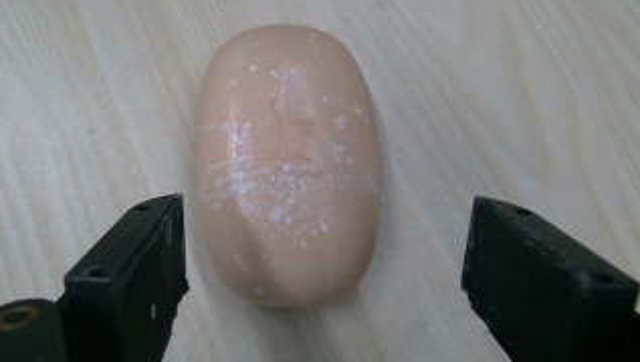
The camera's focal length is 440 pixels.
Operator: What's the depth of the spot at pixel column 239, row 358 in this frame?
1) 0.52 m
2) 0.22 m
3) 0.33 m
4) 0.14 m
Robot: 4
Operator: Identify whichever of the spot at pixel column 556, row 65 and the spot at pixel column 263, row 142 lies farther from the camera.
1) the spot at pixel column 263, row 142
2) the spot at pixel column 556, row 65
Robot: 2
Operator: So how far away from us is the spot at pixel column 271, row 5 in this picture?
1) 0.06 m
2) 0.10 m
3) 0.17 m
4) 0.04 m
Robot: 3
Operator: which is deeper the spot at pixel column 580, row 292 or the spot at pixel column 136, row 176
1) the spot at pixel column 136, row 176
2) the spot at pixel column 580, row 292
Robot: 1
